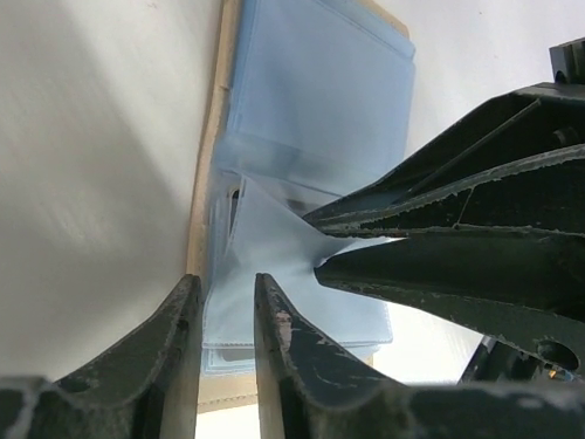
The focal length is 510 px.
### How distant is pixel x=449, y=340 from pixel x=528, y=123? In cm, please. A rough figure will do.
17 centimeters

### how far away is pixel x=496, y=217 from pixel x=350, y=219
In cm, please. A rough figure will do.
5 centimeters

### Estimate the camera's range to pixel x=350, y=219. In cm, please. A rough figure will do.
16 centimeters

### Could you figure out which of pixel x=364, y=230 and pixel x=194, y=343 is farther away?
Pixel x=364, y=230

